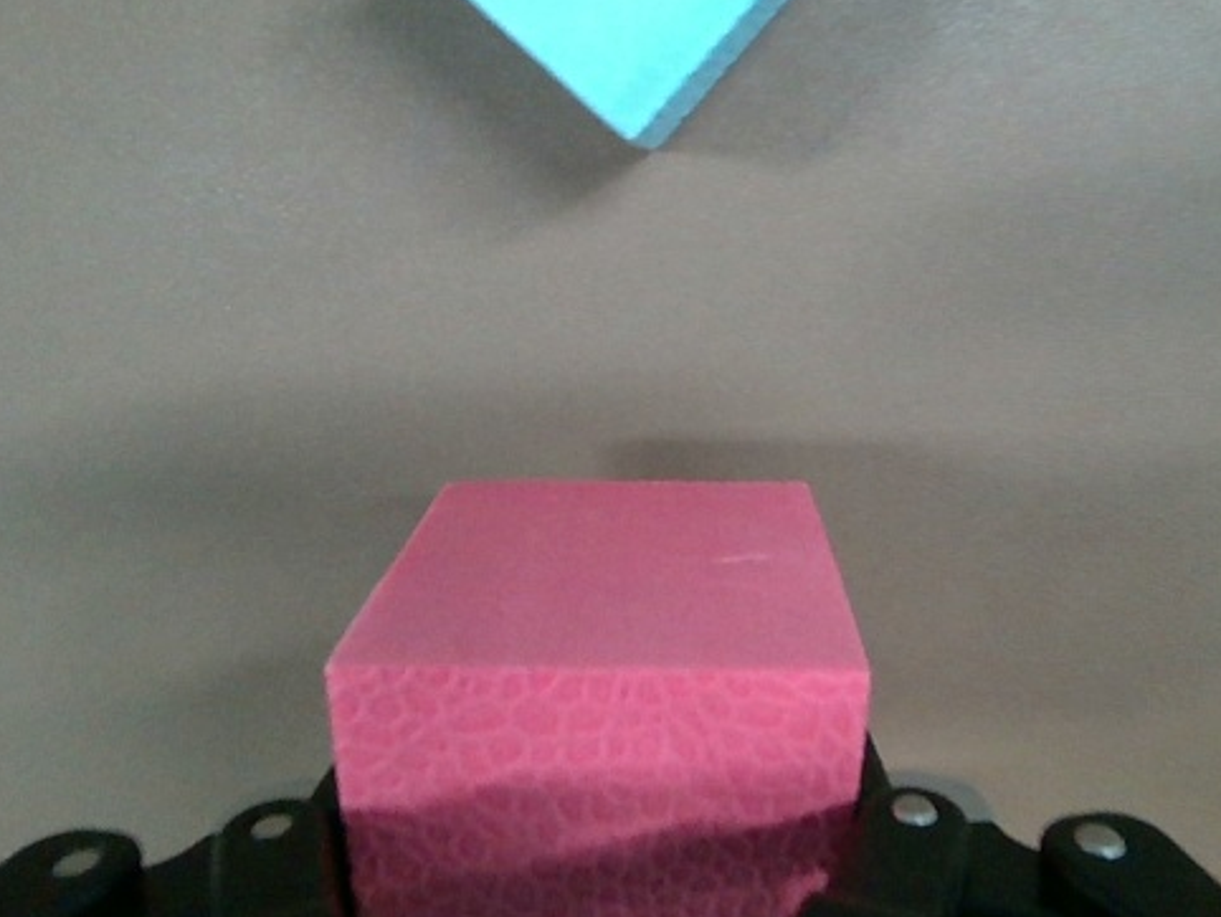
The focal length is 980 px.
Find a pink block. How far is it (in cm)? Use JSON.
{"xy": [604, 685], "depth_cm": 10.7}
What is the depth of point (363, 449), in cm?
20.8
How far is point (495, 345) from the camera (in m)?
0.203
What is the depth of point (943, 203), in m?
0.196
